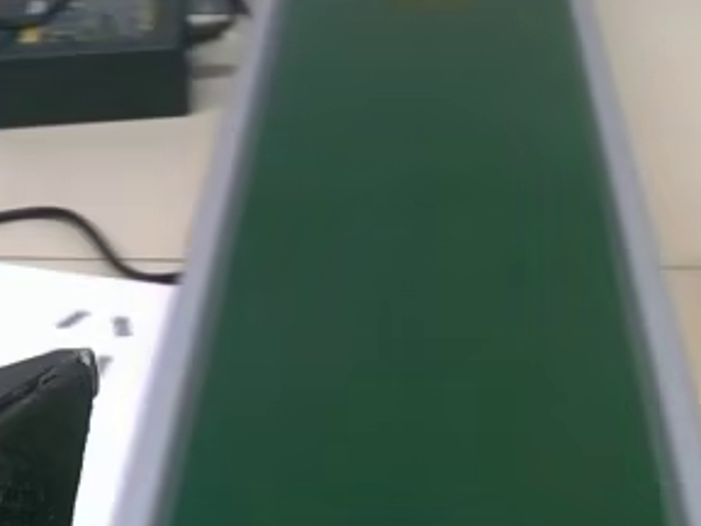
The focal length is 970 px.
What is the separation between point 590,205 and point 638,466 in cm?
6.8

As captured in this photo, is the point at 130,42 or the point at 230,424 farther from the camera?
the point at 130,42

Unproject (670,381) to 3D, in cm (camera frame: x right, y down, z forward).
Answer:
(5.7, 2.1, 17.0)

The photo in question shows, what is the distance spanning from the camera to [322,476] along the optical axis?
0.508 ft

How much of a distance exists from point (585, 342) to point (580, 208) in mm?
40

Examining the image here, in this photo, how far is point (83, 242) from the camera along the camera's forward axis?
321 mm

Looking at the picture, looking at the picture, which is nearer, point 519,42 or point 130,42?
point 519,42

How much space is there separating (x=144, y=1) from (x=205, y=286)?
223 mm

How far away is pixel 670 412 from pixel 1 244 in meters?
0.23

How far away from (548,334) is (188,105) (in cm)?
23.2

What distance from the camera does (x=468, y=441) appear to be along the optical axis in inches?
6.28

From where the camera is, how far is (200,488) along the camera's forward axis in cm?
15.4

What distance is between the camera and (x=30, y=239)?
32.3 cm

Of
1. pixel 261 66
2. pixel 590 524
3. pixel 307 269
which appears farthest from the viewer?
pixel 261 66

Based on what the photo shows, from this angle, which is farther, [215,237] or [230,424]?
[215,237]

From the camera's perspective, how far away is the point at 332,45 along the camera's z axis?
261 mm

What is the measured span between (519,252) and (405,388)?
0.144 ft

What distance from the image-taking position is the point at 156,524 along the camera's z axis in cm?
14.9

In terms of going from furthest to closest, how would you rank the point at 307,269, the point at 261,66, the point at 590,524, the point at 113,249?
the point at 113,249, the point at 261,66, the point at 307,269, the point at 590,524

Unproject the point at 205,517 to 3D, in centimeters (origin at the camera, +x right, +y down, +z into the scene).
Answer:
(-2.3, 4.0, 15.0)

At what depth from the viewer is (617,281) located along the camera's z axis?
0.618ft

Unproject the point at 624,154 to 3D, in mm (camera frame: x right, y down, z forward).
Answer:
(62, -25, 220)

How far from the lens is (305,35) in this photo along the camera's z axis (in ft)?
0.87
